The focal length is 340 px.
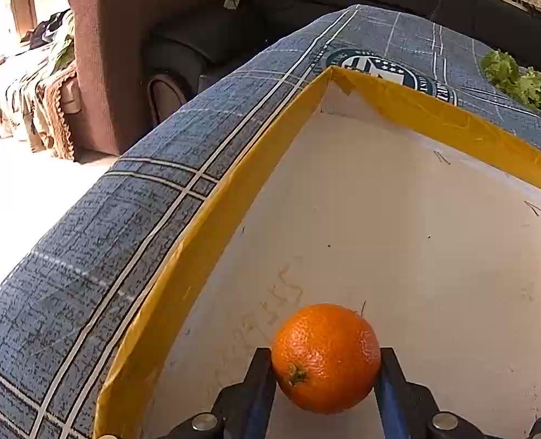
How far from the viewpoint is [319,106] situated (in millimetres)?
250

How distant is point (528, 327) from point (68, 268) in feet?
0.847

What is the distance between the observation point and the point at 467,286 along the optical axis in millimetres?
164

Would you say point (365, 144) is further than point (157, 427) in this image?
Yes

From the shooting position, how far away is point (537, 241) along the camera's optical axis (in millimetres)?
194

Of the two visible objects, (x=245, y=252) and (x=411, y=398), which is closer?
(x=411, y=398)

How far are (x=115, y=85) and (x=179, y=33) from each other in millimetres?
297

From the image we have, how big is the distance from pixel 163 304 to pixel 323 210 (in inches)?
4.29

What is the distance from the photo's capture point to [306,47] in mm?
350

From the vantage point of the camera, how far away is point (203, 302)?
0.144 meters

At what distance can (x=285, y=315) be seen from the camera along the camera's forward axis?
0.483 feet

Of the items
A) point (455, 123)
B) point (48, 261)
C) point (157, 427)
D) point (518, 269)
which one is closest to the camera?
point (157, 427)

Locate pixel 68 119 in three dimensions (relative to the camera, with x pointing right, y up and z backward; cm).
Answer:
(-89.8, 46.5, -124.7)

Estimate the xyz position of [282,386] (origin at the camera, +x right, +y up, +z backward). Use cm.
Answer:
(0.3, -5.3, -9.9)

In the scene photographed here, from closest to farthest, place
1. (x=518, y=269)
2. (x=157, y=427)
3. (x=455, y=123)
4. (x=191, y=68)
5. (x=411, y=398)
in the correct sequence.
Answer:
(x=411, y=398) < (x=157, y=427) < (x=518, y=269) < (x=455, y=123) < (x=191, y=68)

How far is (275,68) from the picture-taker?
0.309 m

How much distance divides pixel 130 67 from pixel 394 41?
1.043 metres

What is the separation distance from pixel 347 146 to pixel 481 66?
397 millimetres

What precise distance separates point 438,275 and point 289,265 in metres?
0.084

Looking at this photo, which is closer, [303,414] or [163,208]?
[303,414]

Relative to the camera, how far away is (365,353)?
9.5 cm

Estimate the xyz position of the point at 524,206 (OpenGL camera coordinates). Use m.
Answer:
(0.203, 0.018, -0.217)

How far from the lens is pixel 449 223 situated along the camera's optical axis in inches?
7.71
